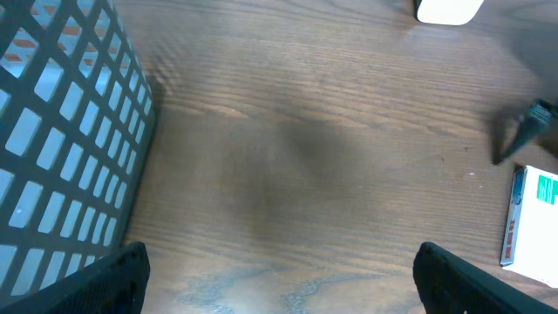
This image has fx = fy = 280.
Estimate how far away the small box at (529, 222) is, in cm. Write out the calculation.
Real size ≈ 12.6 cm
Endpoints: (529, 166), (529, 276)
Size in pixels = 276 − 166 = 110 px
Depth = focal length × real size / size in pixels = 280 × 12.6 / 110 = 32.1 cm
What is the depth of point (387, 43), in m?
0.433
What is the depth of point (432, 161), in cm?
35.7
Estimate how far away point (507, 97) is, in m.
0.400
